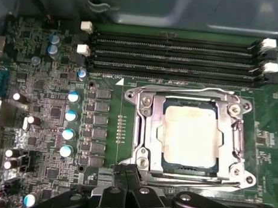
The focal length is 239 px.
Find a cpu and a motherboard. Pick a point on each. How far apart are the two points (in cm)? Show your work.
Cpu: pixel (187, 135), depth ≈ 17.7 cm
Motherboard: pixel (51, 115), depth ≈ 18.8 cm
Difference across the image ≈ 10.5 cm
Depth difference = 18.8 − 17.7 = 1.1 cm
Distance = √(difference across the image² + depth difference²) = √(10.5² + 1.1²) = 10.6 cm
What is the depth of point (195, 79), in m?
0.20
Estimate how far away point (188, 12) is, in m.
0.19
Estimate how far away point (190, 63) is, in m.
0.20
